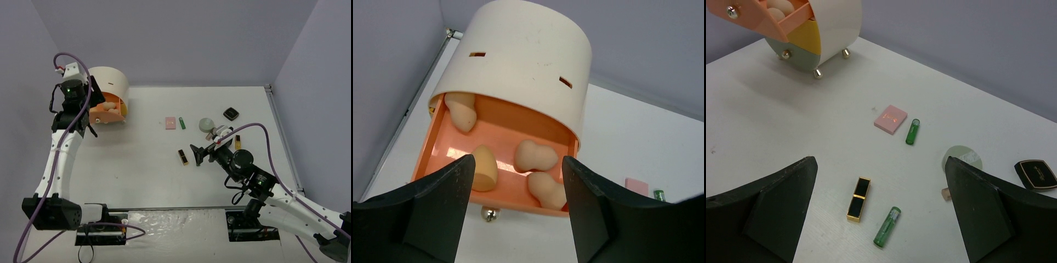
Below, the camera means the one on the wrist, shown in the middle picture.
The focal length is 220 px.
Relative to my fingers, the open pink drawer @ (x=500, y=131) is on my left.
Along the gripper's pointing direction, the open pink drawer @ (x=500, y=131) lies ahead of the fingertips by 4.3 in.
